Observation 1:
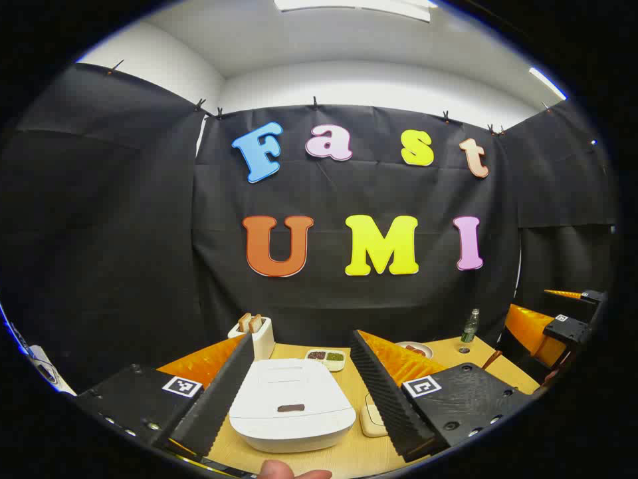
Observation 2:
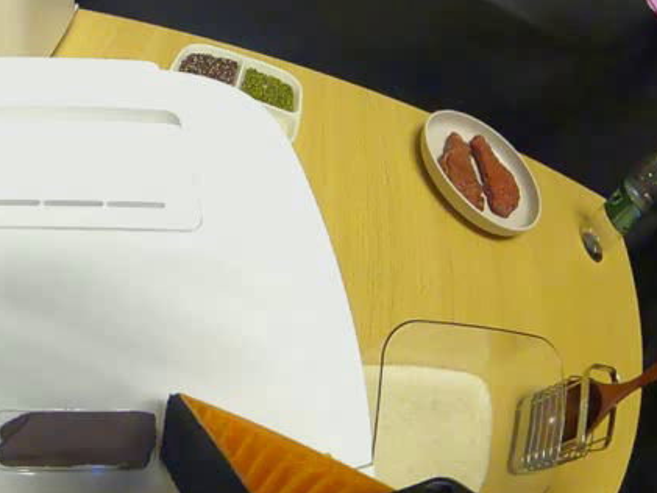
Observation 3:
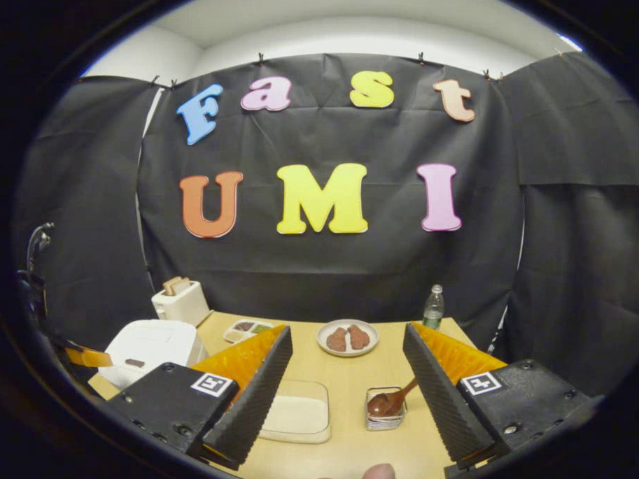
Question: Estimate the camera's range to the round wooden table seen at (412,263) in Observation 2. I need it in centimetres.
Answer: Around 48 cm.

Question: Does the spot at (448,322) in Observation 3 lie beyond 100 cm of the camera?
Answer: no

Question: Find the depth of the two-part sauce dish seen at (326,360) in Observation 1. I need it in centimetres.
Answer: About 65 cm from the camera.

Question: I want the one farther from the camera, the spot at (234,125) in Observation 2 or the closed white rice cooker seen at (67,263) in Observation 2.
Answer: It would be the spot at (234,125) in Observation 2.

